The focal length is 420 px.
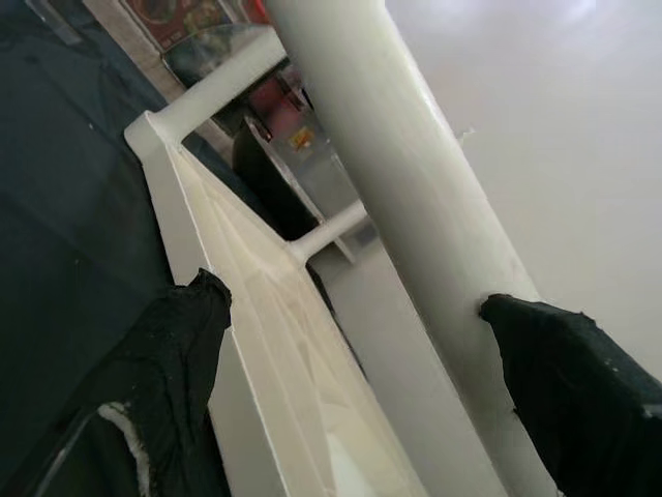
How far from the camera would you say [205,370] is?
0.270 feet

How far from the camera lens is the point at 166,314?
2.97 inches

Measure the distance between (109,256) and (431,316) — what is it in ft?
0.901

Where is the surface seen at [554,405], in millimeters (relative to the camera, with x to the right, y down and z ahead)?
(38, 27, 74)

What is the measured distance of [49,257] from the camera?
0.827 feet

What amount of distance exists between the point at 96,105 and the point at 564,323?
518 millimetres

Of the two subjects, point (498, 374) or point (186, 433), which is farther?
point (498, 374)

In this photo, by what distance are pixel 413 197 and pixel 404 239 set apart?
0.011 meters

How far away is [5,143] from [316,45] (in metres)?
0.274

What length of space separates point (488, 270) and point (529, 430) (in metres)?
0.037

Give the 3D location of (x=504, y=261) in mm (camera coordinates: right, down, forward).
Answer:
(42, 3, 106)

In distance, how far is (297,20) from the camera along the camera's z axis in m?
0.114

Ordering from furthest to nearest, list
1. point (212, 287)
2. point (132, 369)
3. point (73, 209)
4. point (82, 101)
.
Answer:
1. point (82, 101)
2. point (73, 209)
3. point (212, 287)
4. point (132, 369)

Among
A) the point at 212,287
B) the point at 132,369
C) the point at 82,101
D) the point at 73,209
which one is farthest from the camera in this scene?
the point at 82,101

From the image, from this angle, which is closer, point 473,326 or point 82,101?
point 473,326

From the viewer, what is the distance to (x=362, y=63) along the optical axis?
0.363 feet

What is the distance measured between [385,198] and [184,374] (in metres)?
0.067

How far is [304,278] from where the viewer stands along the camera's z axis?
27.02 inches

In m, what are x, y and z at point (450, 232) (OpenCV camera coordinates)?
(0.029, -0.004, 0.107)

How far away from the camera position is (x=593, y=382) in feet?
0.215

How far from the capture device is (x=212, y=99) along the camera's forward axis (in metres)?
0.478

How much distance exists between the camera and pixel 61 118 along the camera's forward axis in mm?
371

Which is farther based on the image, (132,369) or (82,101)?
(82,101)
